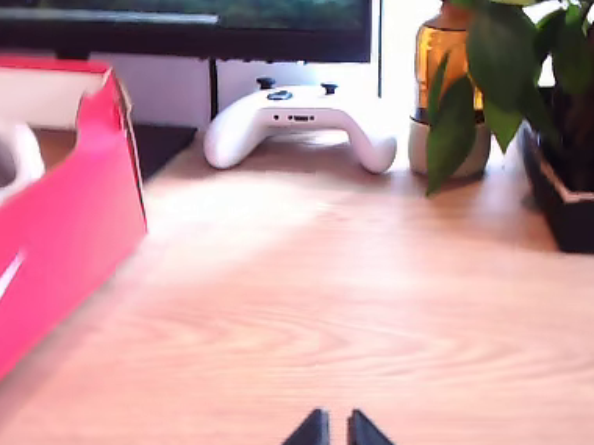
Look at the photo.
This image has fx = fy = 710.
Input: Which one is less deep in the scene, the point at <255, 105> or the point at <366, 306>?
Output: the point at <366, 306>
Input: Say whether the point at <522, 444> sits closer to the lens than the point at <178, 174> does. Write 1 for yes and 0 for no.
Output: 1
Input: Does the gap between the lens and the point at <239, 113> exceed 270mm? Write 1 for yes and 0 for no.
Output: 1
Input: Quick one: depth of the point at <61, 405>?
Output: 340mm
